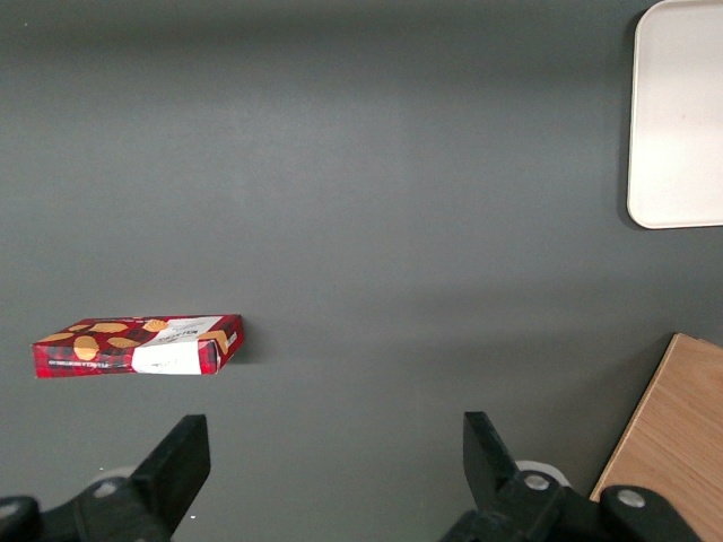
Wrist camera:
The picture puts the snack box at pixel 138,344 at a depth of 479 mm.
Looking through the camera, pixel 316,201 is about 546 mm away.
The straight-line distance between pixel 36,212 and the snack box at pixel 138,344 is 240 mm.
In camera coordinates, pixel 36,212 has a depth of 551 mm.
